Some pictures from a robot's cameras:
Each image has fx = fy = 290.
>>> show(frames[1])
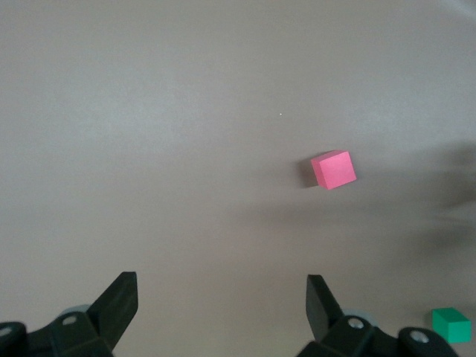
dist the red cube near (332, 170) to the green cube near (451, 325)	43.9 cm
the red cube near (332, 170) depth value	55.6 cm
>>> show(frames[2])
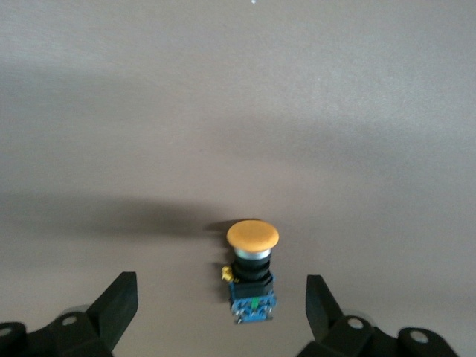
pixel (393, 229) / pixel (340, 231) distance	5.2 cm
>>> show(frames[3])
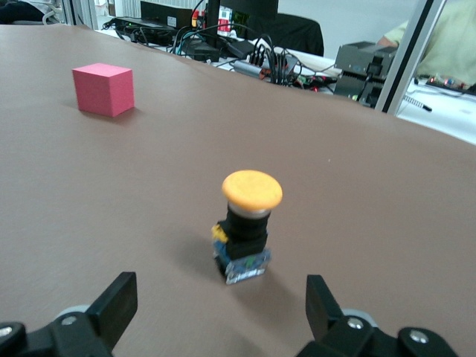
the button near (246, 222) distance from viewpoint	18.6 cm
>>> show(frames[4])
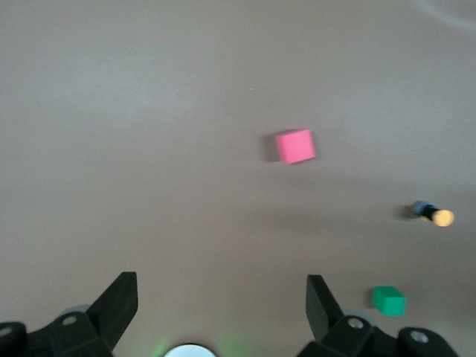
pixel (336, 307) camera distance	11.8 cm
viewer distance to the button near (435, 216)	62.3 cm
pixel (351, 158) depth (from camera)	66.6 cm
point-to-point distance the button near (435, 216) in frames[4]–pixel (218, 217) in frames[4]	48.0 cm
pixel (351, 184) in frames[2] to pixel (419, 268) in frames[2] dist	12.3 cm
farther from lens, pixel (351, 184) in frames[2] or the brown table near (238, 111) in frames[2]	pixel (351, 184) in frames[2]
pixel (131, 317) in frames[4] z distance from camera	14.6 cm
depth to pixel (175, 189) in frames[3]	29.6 cm
